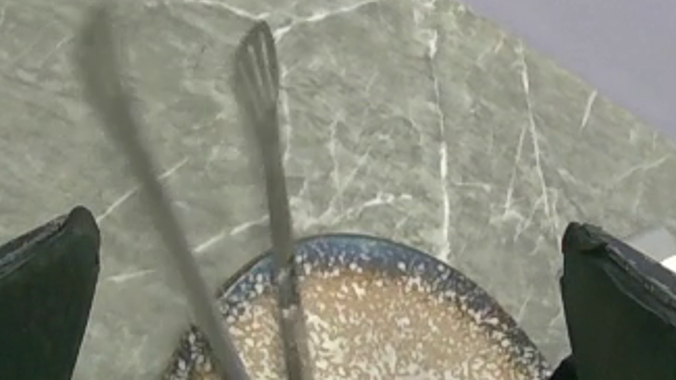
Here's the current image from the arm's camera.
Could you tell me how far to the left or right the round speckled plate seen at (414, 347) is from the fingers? 1.4in right.
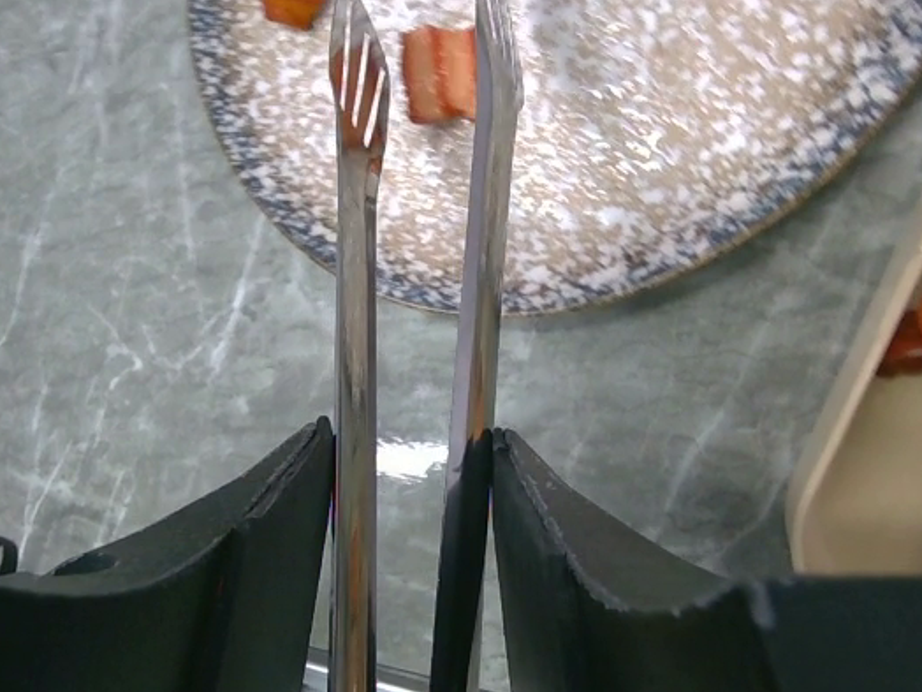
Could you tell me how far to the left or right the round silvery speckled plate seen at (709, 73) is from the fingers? 3.6in right.
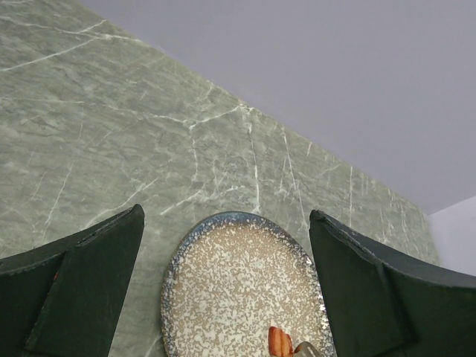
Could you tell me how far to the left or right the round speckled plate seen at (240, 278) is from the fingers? 0.4in right.
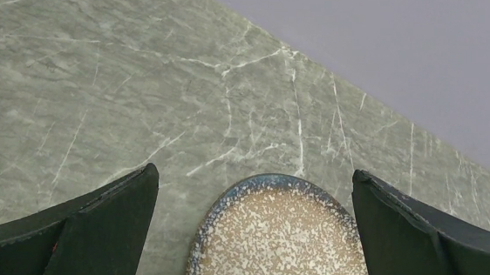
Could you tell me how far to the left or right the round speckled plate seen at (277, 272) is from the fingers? 0.7in right.
